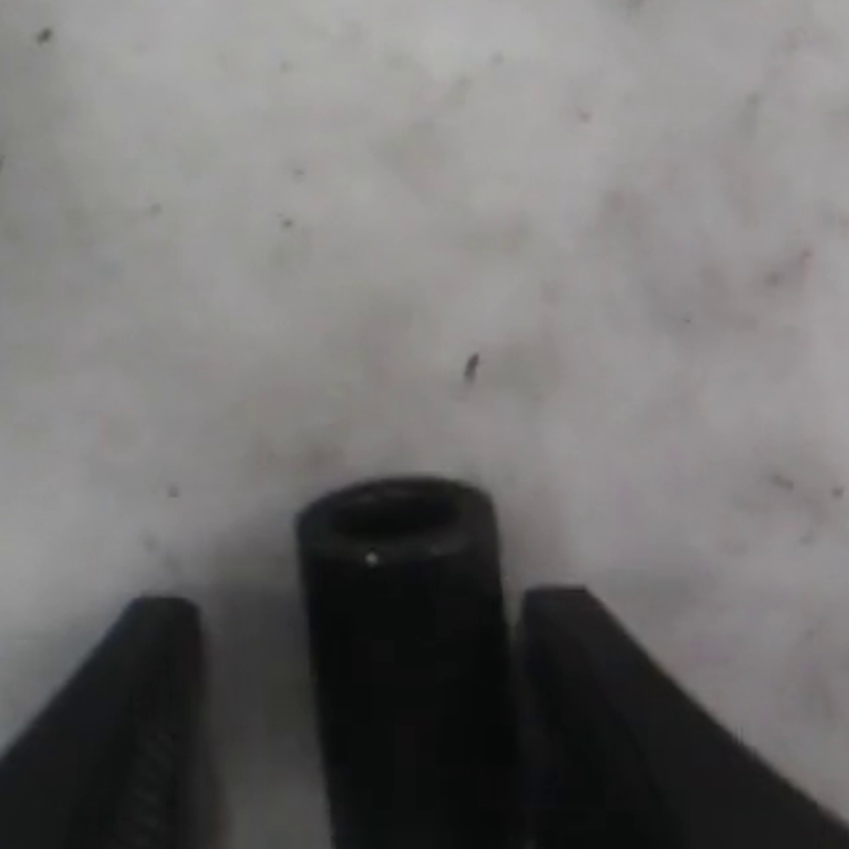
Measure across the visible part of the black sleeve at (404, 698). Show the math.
Physical size ~ 1.7 cm
Edges: (316, 708), (514, 687)
Size in the image = sqrt((514 - 316)**2 + (708 - 687)**2) = 199 px
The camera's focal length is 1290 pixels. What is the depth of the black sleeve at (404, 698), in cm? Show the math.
Distance = focal length * physical size / size in the image = 1290 * 1.7 / 199 = 11.0 cm
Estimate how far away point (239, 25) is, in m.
0.110
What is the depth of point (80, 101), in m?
0.110
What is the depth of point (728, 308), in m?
0.119
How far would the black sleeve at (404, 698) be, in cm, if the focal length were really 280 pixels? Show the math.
Distance = focal length * physical size / size in the image = 280 * 1.7 / 199 = 2.4 cm
